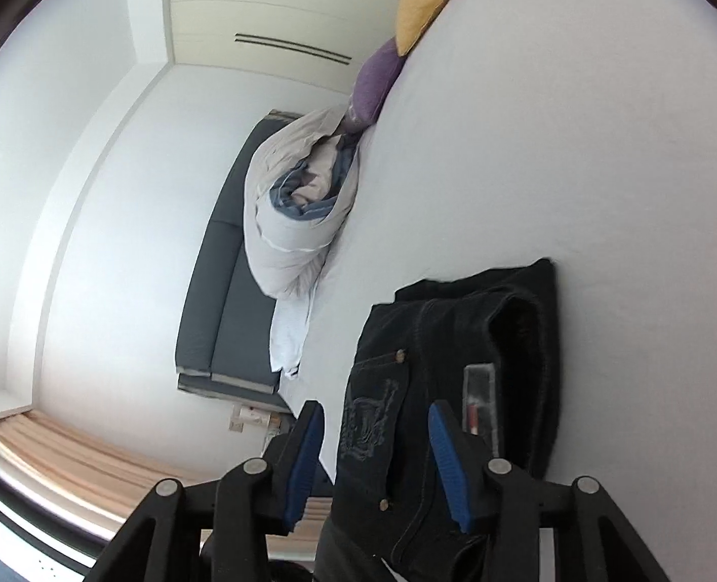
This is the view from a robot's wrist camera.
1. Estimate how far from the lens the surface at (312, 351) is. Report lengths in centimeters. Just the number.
90.2
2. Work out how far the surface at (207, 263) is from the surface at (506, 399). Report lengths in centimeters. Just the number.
172.3
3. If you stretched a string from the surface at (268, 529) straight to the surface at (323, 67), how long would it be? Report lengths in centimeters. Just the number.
267.8
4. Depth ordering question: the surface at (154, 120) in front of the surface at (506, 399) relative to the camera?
Nope.
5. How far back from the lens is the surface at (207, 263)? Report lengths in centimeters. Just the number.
158.1
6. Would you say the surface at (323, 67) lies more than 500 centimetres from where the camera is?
Nope.
